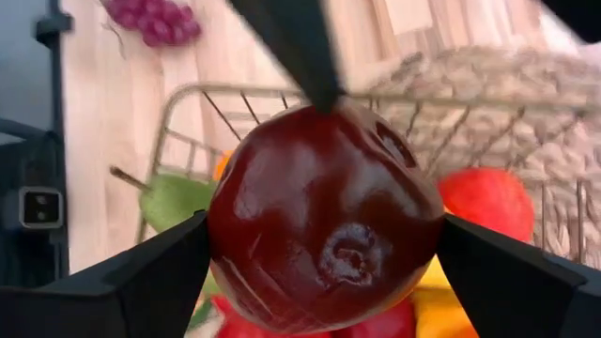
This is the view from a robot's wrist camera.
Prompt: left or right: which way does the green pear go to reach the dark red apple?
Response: Right.

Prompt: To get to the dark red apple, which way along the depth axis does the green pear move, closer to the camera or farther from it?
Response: Closer.

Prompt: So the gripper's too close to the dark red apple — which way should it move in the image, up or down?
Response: Down.

